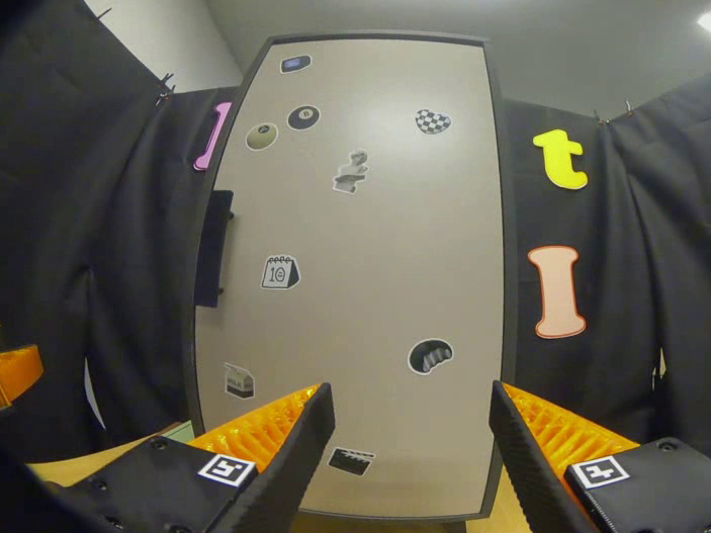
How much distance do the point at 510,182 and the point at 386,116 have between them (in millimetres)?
178

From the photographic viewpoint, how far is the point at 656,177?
0.547m

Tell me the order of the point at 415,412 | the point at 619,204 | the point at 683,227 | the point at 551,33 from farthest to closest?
the point at 551,33, the point at 619,204, the point at 683,227, the point at 415,412

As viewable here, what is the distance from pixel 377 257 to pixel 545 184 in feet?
2.956

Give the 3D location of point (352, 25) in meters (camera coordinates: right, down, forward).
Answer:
(-0.123, -1.792, 1.578)

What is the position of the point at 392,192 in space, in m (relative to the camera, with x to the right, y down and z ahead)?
(0.040, -0.093, 0.347)

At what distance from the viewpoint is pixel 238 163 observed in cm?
37.7

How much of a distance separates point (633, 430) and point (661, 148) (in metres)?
0.900

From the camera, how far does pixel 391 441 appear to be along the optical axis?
31.4cm

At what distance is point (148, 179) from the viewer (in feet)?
2.219

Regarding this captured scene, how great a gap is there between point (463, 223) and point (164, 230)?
30.10 inches

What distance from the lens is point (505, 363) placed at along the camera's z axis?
0.996 feet

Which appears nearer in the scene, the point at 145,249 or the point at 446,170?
the point at 446,170

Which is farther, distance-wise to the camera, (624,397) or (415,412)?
(624,397)

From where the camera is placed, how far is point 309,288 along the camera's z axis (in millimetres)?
346

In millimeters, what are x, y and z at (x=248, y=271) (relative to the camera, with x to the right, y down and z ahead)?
(-124, 7, 357)

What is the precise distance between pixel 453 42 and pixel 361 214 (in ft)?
1.152

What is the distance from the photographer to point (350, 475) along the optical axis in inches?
12.48

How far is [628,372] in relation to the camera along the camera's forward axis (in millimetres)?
564

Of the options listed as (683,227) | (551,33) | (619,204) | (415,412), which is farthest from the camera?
(551,33)

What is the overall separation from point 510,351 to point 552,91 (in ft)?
7.326

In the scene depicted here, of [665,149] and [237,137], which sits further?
[665,149]

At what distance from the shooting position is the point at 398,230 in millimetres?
340
